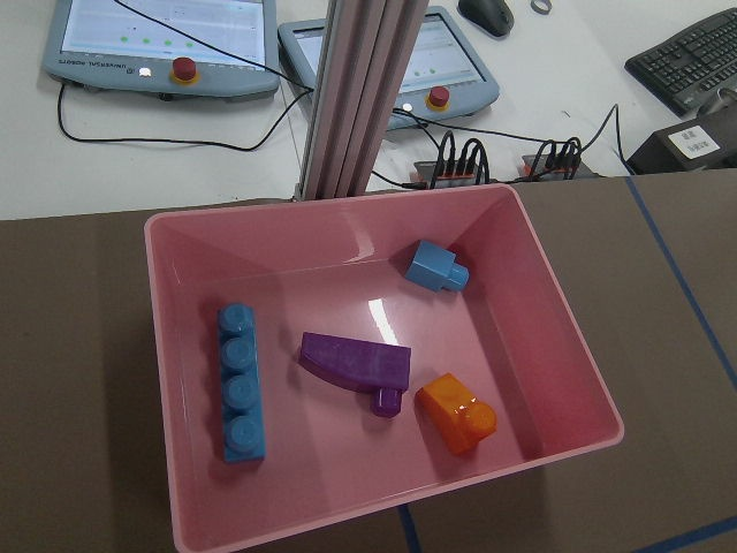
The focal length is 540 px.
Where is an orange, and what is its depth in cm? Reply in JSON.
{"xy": [457, 415], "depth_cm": 44.6}
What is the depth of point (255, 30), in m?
0.787
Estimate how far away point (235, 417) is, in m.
0.426
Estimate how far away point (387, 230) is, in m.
0.508
